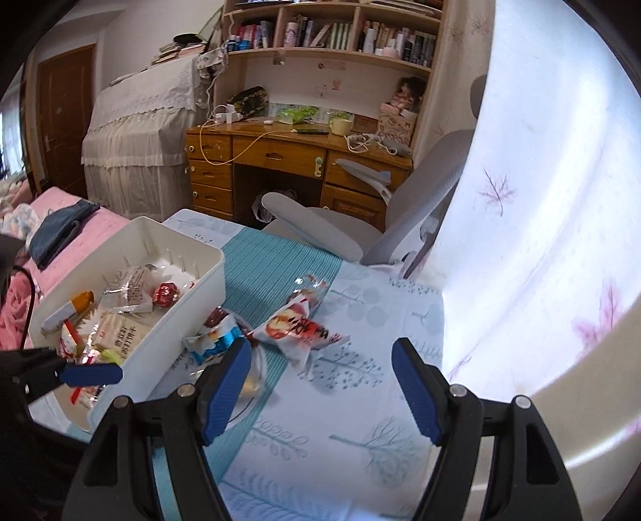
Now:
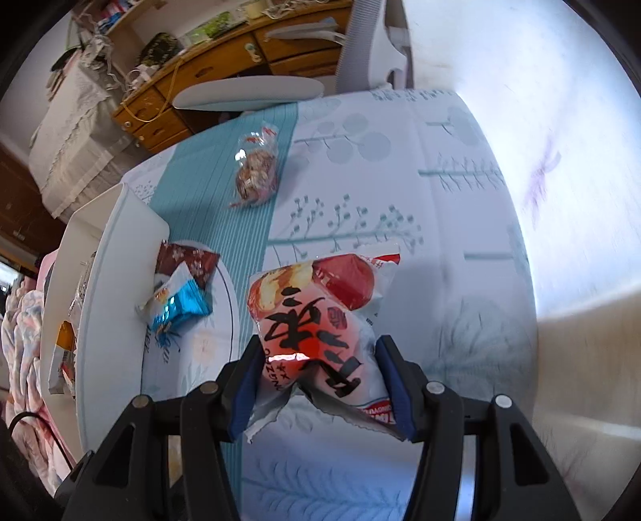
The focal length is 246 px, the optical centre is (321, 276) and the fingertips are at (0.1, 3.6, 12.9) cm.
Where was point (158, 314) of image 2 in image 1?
[209, 347]
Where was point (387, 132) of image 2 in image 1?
[387, 311]
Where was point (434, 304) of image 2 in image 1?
[377, 413]
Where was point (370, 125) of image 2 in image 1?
[380, 301]
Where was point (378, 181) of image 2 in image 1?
[370, 341]
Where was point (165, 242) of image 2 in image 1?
[219, 308]
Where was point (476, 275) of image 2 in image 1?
[403, 409]
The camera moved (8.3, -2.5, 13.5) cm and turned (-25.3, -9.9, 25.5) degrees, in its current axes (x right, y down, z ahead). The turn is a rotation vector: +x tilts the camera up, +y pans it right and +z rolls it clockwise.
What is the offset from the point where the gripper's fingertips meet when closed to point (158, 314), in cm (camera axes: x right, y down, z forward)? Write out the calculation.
Same point in image 1: (209, 347)
Lens distortion: too large to triangulate
Depth ~ 18.4 cm
Right of the camera ~ -14.7 cm
Down from the camera ~ 3.4 cm
From the fingertips = (right, down, depth) - fingertips = (-14.7, 3.4, 18.4) - (0.1, 3.6, 12.9) = (-14.8, -0.2, 5.5) cm
Between the fingers? no
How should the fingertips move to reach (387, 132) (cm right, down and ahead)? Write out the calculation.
Same point in image 1: (387, 311)
Lens distortion: too large to triangulate
Depth ~ 21.5 cm
Right of the camera ~ 6.8 cm
Down from the camera ~ -14.8 cm
From the fingertips = (right, down, depth) - fingertips = (6.8, -14.8, 21.5) - (0.1, 3.6, 12.9) = (6.7, -18.4, 8.6) cm
Between the fingers? no
